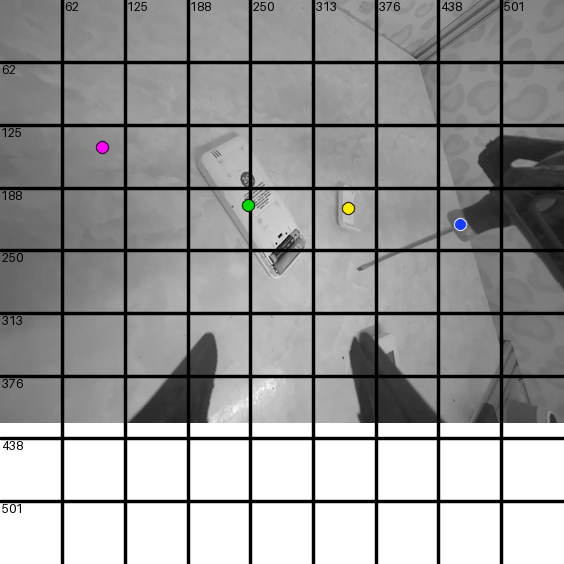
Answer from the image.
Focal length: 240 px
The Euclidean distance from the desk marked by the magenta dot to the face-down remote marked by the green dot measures 11.8cm.
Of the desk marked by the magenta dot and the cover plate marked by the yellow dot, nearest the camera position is the desk.
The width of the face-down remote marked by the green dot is 5.1cm.
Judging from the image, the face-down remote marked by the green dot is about 12.4cm long.
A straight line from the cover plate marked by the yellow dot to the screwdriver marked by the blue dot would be 18.7cm long.
